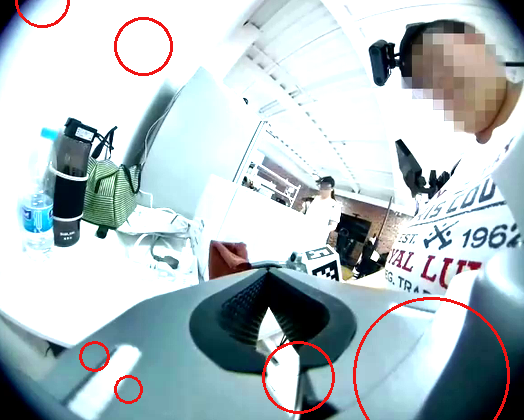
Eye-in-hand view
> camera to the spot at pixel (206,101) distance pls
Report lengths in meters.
0.55 metres
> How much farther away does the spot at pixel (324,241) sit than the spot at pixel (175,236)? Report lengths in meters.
0.12 metres
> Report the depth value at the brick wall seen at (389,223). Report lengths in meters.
3.30 metres
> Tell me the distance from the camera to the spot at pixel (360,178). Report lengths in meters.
3.78 metres
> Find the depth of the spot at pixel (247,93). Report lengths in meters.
2.33 metres
